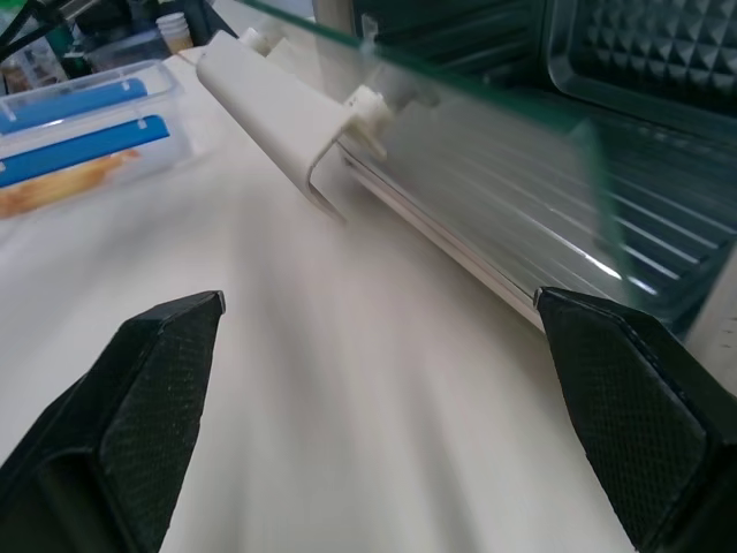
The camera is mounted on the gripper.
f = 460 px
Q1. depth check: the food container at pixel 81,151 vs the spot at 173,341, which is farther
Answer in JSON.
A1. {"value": "food container at pixel 81,151"}

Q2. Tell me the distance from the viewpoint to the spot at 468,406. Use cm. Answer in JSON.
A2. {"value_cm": 19.9}

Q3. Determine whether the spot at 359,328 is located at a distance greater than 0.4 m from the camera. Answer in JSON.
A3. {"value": false}

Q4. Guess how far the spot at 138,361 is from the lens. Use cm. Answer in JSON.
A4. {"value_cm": 6.7}

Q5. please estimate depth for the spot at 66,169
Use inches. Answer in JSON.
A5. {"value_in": 15.6}

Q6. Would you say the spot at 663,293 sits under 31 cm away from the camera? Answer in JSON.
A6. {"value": true}

